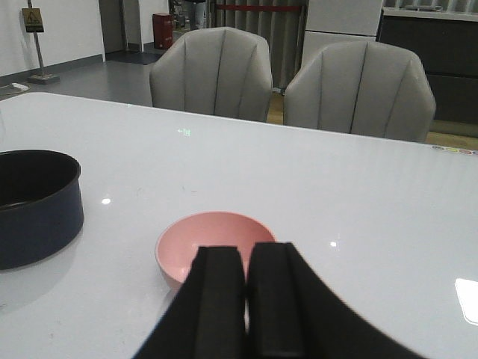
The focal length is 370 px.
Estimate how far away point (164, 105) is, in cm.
141.4
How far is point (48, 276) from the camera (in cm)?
42.8
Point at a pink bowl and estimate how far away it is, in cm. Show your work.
Pixel: (206, 228)
Edge pixels: (157, 259), (268, 229)
Apparent size = sqrt((268 - 157)**2 + (259 - 229)**2) = 115 px
True size ~ 13.0 cm
Distance = focal length * true size / apparent size = 370 * 13.0 / 115 = 41.8 cm
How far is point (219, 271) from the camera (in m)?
0.096
